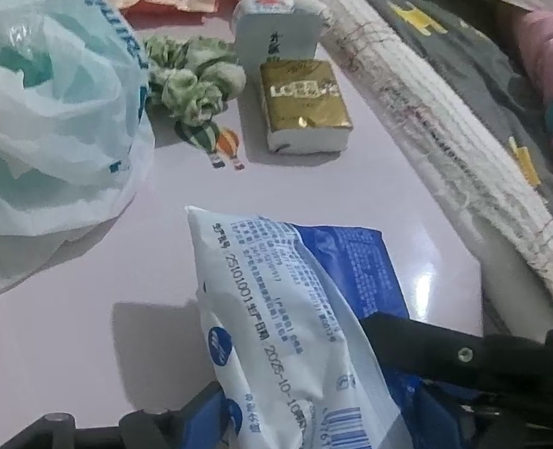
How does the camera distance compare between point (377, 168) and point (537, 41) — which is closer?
point (377, 168)

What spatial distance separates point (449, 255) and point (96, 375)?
0.237 metres

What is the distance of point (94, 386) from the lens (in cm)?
17.8

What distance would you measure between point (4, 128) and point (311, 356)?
0.147 meters

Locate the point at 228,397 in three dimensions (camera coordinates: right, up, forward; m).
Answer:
(-0.015, -0.050, 0.125)

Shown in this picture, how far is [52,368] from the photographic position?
175 mm

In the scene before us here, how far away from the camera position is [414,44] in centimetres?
42.4

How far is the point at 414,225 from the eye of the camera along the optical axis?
30.1cm

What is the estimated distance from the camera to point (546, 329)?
0.280 m

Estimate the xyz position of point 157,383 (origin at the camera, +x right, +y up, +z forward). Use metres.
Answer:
(-0.055, -0.070, 0.190)

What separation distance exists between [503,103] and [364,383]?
0.474 metres

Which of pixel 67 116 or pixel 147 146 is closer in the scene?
pixel 67 116

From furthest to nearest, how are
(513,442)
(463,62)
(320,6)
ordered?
(463,62) → (320,6) → (513,442)

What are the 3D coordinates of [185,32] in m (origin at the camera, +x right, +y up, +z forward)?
(-0.080, 0.166, 0.358)

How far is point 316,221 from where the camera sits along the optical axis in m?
0.276

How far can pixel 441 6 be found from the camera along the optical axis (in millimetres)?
603

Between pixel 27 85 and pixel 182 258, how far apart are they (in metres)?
0.119

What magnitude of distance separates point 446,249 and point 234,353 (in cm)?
21.5

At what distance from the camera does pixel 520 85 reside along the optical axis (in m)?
0.531

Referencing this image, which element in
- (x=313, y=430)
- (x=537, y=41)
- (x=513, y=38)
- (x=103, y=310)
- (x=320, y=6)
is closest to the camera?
(x=313, y=430)

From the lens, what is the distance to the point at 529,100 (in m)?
0.509

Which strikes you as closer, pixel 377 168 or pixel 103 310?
pixel 103 310

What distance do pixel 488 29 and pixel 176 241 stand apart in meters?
0.651
